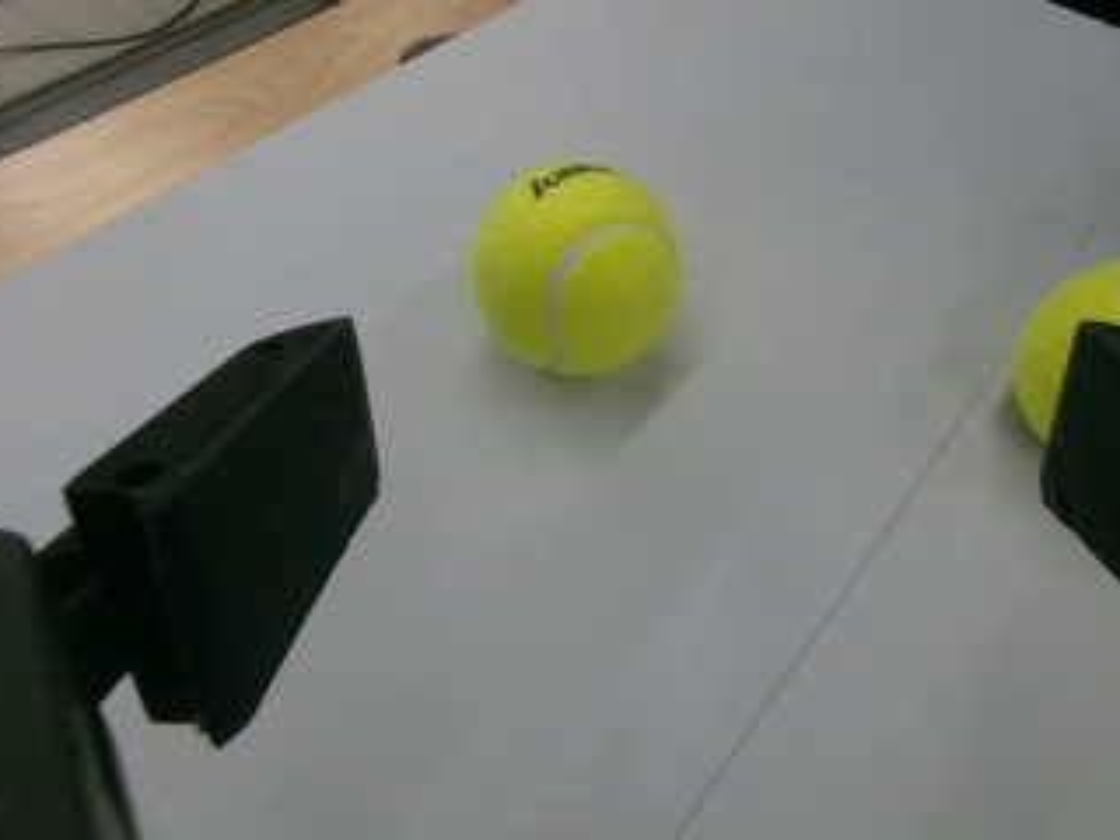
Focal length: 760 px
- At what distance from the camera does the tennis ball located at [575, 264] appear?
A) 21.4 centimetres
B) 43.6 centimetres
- A
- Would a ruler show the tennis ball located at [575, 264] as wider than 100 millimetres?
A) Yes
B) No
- B
